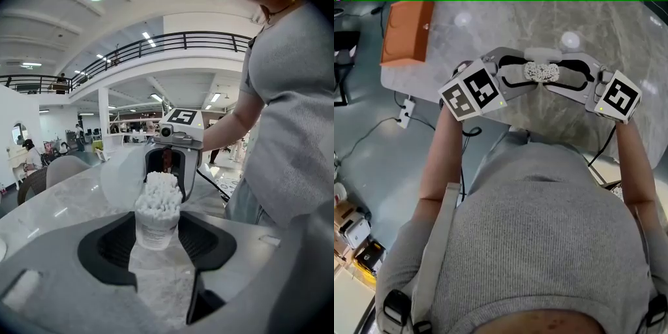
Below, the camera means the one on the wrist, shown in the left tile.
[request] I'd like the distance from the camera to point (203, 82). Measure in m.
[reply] 2.724 meters
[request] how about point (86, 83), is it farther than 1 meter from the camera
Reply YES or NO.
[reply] YES
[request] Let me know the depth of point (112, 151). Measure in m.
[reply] 1.813 meters
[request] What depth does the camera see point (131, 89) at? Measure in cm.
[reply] 338.0 centimeters
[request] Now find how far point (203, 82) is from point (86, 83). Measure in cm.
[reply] 426.9 centimeters
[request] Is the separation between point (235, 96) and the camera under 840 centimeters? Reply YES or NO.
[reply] YES
